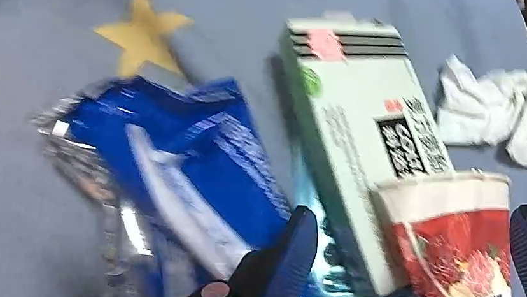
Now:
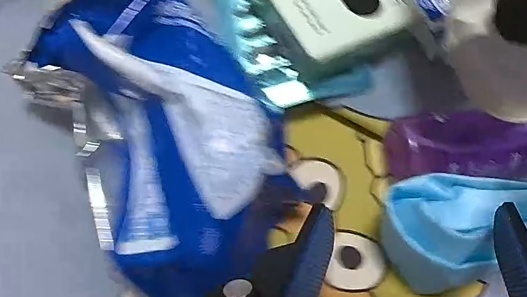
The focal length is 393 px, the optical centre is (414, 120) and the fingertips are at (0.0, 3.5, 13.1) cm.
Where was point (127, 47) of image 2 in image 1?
[179, 167]
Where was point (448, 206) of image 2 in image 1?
out of view
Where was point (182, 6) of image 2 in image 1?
[251, 138]
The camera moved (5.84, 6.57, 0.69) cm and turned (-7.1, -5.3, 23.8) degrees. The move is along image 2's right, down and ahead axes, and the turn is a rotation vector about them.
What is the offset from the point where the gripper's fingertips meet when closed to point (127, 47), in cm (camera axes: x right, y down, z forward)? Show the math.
Match in image 1: (179, 167)
Lens distortion: too large to triangulate
Estimated depth ~ 13.5 cm
Right of the camera ~ -12.4 cm
Down from the camera ~ -3.1 cm
From the fingertips = (right, down, depth) - fingertips = (-12.4, -3.1, 13.5) - (0.0, 3.5, 13.1) = (-12.4, -6.6, 0.4) cm
Between the fingers? no
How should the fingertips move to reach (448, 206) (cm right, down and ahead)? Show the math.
Match in image 1: out of view, so can't triangulate
Estimated depth ~ 13.5 cm
Right of the camera = (x - centre x) * depth / focal length = (448 - 414) * 13.5 / 393 = 1.2 cm
Down from the camera = (y - centre y) * depth / focal length = (206 - 120) * 13.5 / 393 = 3.0 cm
From the fingertips = (right, down, depth) - fingertips = (1.2, 3.0, 13.5) - (0.0, 3.5, 13.1) = (1.2, -0.5, 0.4) cm
Between the fingers? maybe
